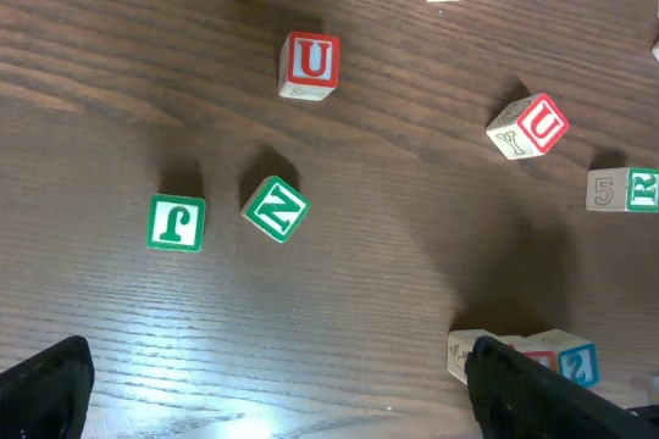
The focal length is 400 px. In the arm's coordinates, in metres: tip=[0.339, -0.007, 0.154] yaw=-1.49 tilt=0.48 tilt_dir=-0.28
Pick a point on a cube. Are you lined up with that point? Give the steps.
Cube: at (177, 212)
Where the gripper would land: (227, 269)
Error right in the picture ≈ -0.030 m
Error up in the picture ≈ 0.036 m
Picture right, in the arm's axes = (cos(yaw), sin(yaw)) = (cos(-1.49), sin(-1.49)) = (0.081, -0.997)
Picture up, in the arm's axes = (-sin(yaw), cos(yaw)) = (0.997, 0.081)
Move = error right × picture right + error up × picture up = -0.030 × (0.081, -0.997) + 0.036 × (0.997, 0.081) = (0.033, 0.033) m
Target = tip + move = (0.339, -0.007) + (0.033, 0.033) = (0.372, 0.026) m
Length of the move = √(0.033² + 0.033²) = 0.047 m
Lined up (within 0.02 m)? 0.047 ≥ 0.02, so no
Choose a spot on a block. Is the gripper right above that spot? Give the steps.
Block: at (530, 126)
Where the gripper would land: (227, 269)
Error right in the picture ≈ 0.190 m
Error up in the picture ≈ 0.095 m
Picture right, in the arm's axes = (cos(yaw), sin(yaw)) = (cos(-1.49), sin(-1.49)) = (0.081, -0.997)
Picture up, in the arm's axes = (-sin(yaw), cos(yaw)) = (0.997, 0.081)
Move = error right × picture right + error up × picture up = 0.190 × (0.081, -0.997) + 0.095 × (0.997, 0.081) = (0.110, -0.182) m
Target = tip + move = (0.339, -0.007) + (0.110, -0.182) = (0.449, -0.189) m
Length of the move = √(0.110² + (-0.182)²) = 0.213 m
Lined up (within 0.02 m)? 0.213 ≥ 0.02, so no
